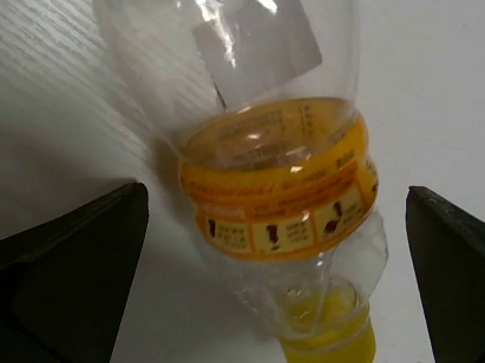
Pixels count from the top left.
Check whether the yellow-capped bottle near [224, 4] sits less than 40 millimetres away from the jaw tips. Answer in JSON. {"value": false}
